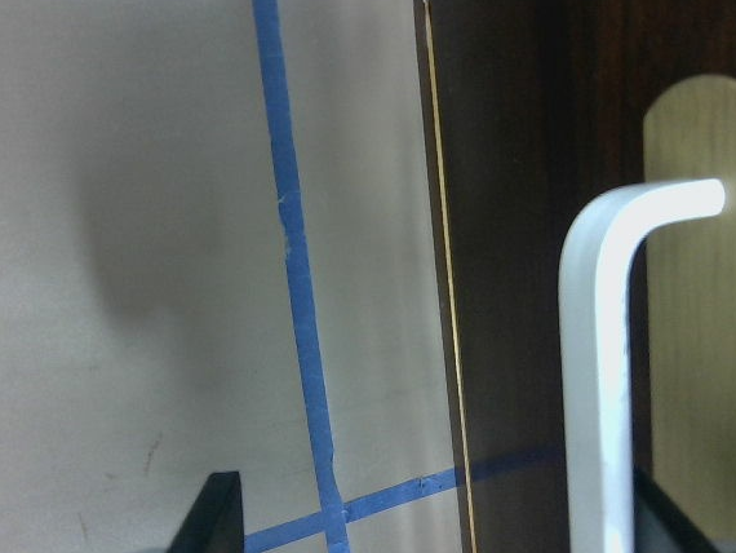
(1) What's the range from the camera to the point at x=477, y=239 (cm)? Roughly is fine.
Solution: 23cm
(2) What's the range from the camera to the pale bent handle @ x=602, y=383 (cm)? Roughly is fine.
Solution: 12cm
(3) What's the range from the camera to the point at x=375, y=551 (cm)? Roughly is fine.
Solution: 29cm
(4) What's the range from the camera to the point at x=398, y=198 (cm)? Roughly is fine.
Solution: 27cm
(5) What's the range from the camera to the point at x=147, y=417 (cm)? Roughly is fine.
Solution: 24cm
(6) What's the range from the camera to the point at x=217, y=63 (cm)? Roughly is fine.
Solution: 23cm
